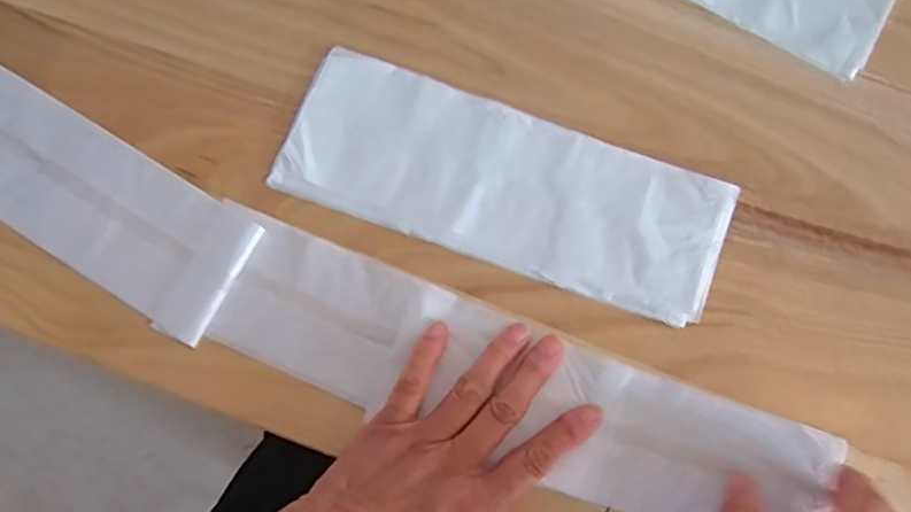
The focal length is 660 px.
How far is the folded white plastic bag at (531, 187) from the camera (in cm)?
38.1
